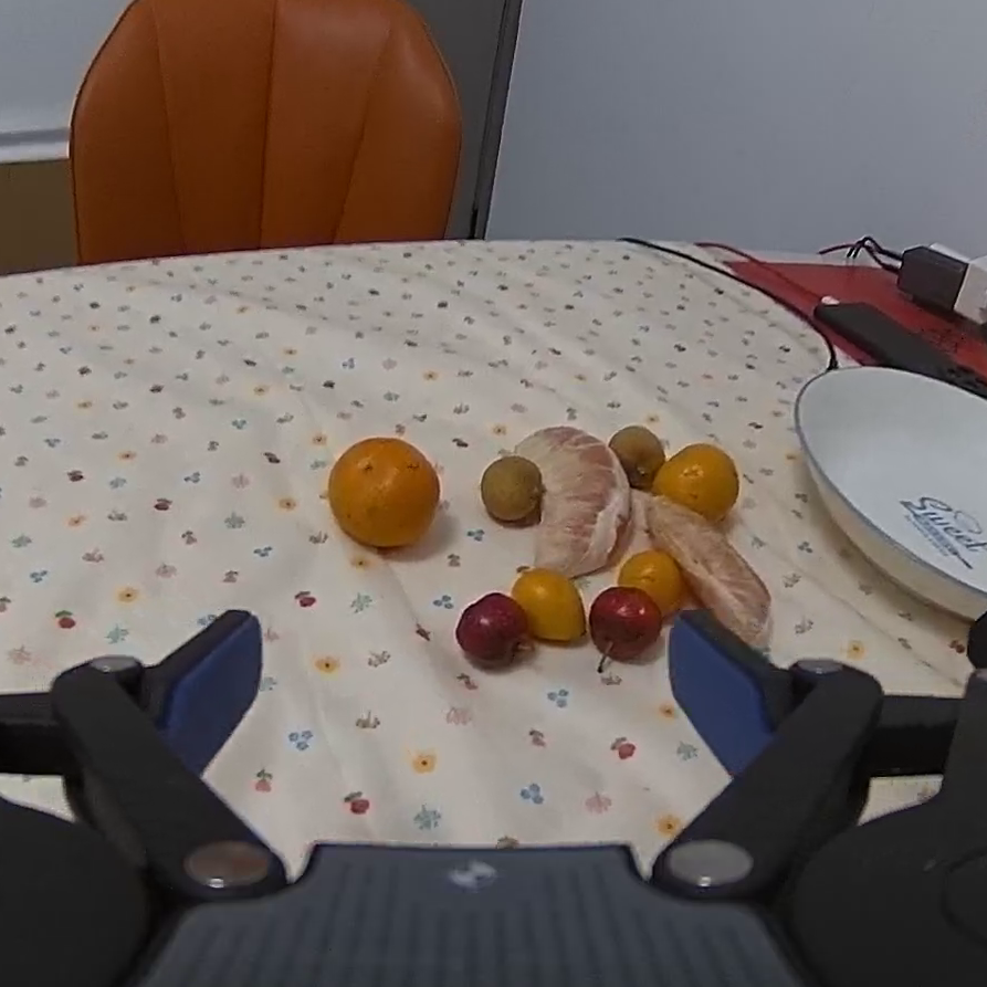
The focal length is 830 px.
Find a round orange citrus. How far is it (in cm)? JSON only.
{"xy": [384, 491], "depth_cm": 30.4}
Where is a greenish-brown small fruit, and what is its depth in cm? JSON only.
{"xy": [513, 481], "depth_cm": 33.7}
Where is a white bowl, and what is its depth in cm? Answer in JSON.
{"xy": [967, 506], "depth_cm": 39.3}
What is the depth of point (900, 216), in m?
0.99
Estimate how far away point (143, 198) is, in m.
0.91
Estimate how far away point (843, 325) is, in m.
0.58
